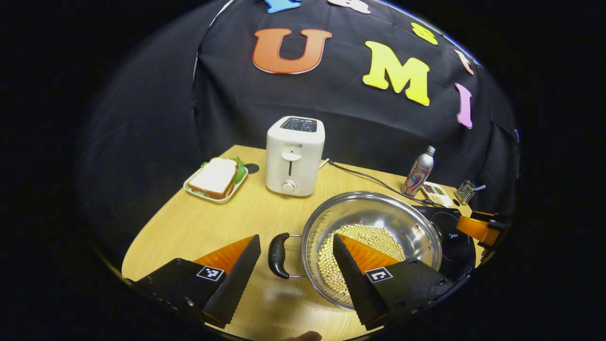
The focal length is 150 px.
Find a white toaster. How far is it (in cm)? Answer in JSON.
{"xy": [295, 134], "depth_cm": 27.9}
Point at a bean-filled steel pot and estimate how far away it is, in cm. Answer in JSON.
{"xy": [371, 209], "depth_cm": 27.1}
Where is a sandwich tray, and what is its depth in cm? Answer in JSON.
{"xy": [190, 191], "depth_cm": 27.7}
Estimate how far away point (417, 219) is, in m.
0.23
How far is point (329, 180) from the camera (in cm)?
41.8
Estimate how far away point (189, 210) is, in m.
0.25
